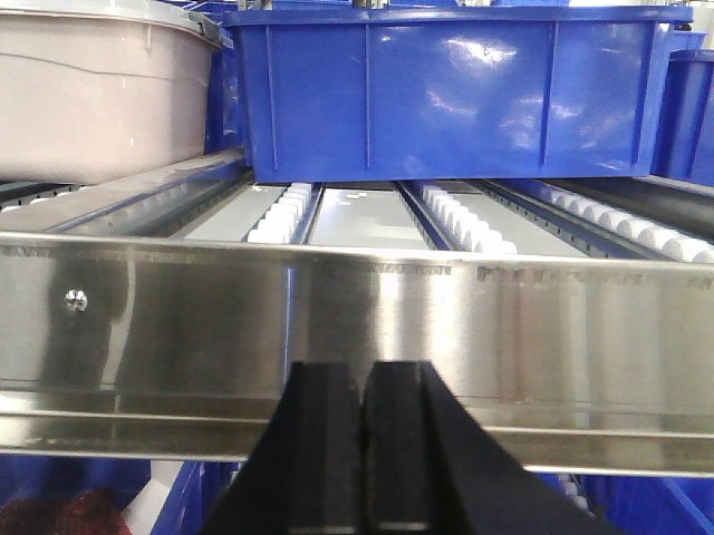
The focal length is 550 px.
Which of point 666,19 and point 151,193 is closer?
point 151,193

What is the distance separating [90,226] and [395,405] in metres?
0.21

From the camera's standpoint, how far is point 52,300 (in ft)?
0.70

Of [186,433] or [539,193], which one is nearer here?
[186,433]

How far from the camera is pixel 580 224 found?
0.53 metres

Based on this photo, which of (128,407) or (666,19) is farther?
(666,19)

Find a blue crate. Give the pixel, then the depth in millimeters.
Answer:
(446, 94), 574 millimeters

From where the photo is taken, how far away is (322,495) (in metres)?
0.07

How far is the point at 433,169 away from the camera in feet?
1.97

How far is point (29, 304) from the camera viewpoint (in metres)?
0.21

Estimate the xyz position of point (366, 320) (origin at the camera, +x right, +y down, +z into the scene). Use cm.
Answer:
(0.4, 2.8, 21.3)

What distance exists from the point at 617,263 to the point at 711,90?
0.60m

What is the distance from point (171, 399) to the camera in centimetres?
22.2

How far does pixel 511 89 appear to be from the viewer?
572 millimetres

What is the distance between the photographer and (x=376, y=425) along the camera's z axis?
0.09 meters

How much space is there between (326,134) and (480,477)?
53.6 centimetres

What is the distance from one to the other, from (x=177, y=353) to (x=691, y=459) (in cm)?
22.1

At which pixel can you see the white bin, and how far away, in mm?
[106,100], 455 mm

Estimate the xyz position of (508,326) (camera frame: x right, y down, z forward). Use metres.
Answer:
(0.060, 0.031, 0.218)
